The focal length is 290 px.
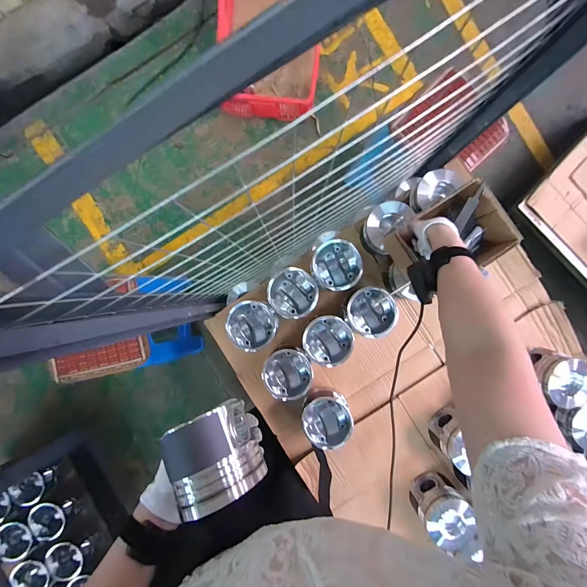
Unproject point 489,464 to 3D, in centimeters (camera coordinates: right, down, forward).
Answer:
(15.8, 13.8, 23.1)

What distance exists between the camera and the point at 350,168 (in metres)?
1.103

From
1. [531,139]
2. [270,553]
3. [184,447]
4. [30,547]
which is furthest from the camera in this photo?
[531,139]

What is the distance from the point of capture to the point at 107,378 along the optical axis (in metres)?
1.343

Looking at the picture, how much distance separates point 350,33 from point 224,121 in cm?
68.2

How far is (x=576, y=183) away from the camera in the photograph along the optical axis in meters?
1.174

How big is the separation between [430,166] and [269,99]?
0.862 metres

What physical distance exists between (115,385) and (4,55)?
1.591 metres

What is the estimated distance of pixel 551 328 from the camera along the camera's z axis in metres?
0.724

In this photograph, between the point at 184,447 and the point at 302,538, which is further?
the point at 184,447

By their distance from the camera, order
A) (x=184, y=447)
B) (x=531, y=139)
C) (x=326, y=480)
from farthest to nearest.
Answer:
(x=531, y=139), (x=326, y=480), (x=184, y=447)

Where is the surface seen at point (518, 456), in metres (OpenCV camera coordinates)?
(0.173, 0.125, 0.220)

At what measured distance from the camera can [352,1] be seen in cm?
17.3

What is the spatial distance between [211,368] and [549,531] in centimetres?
124.0

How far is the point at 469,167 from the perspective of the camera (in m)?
0.870

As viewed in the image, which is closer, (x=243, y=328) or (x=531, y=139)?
(x=243, y=328)

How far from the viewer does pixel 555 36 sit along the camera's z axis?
368 millimetres

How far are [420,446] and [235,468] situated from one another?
1.853 ft

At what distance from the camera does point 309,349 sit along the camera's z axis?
0.644 meters

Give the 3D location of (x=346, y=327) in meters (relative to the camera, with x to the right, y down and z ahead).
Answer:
(0.120, 0.076, 0.645)

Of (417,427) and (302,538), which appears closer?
(302,538)

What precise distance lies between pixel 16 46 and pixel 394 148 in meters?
1.756

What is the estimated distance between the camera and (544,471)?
0.677 ft
